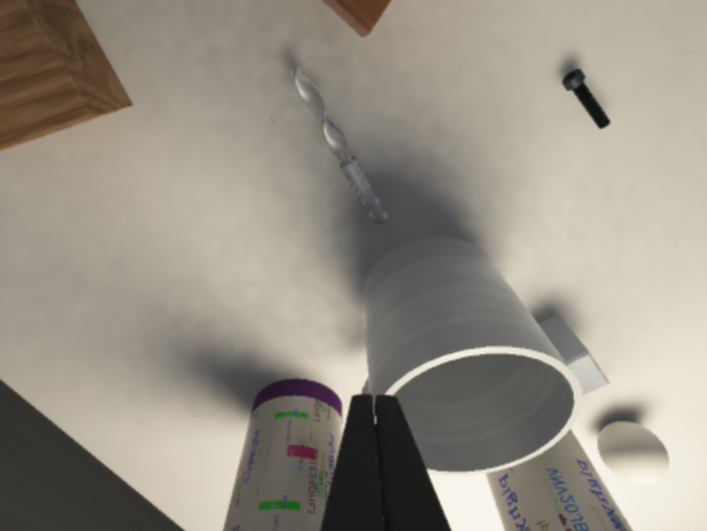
Question: Where along the depth axis is the bottle seen at 282,480, counting from the camera?
Answer: approx. 18.9 cm

Question: Where along the depth axis is the mug seen at 469,395, counting from the camera?
Answer: approx. 19.5 cm

Question: Where along the depth axis is the ball seen at 632,453, counting from the camera?
Answer: approx. 25.6 cm

